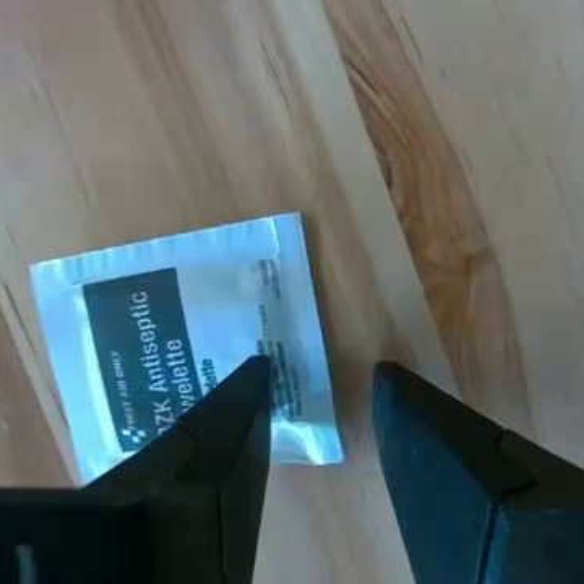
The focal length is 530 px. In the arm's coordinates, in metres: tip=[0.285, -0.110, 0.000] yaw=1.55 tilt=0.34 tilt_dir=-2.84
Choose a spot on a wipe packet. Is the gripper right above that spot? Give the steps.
Wipe packet: at (187, 344)
Going straight down, the gripper lands at: (333, 388)
Gap right in the picture: about -0.030 m
Gap up in the picture: about 0.008 m
Picture right, in the arm's axes = (cos(yaw), sin(yaw)) = (cos(1.55), sin(1.55)) = (0.021, 1.000)
Picture up, in the arm's axes = (-sin(yaw), cos(yaw)) = (-1.000, 0.021)
Move = gap right * picture right + gap up * picture up = -0.030 * (0.021, 1.000) + 0.008 * (-1.000, 0.021) = (-0.009, -0.030) m
Target = tip + move = (0.285, -0.110) + (-0.009, -0.030) = (0.276, -0.140) m
Distance to move = sqrt((-0.009)^2 + (-0.030)^2) = 0.031 m
Lined up (within 0.02 m)? 0.031 >= 0.02, so no
